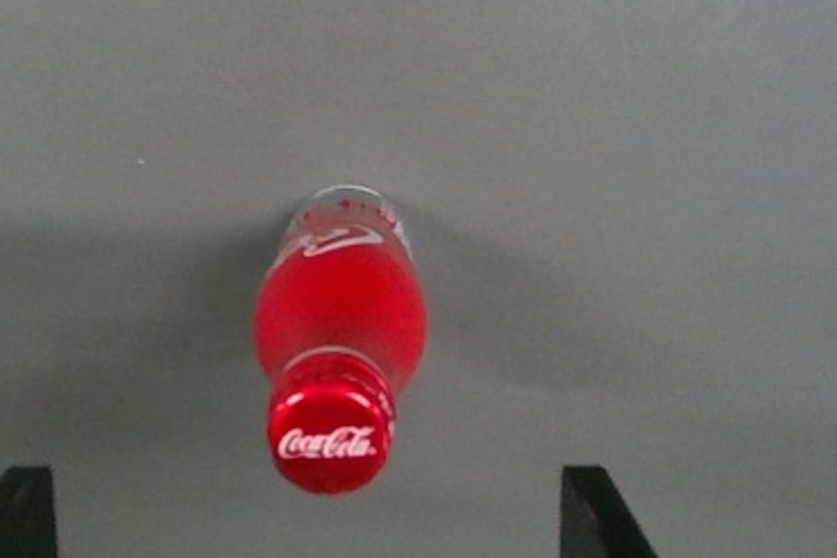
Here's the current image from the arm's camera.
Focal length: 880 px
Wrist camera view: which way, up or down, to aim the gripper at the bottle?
Up
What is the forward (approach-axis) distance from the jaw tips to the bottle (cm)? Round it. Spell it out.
Six centimetres
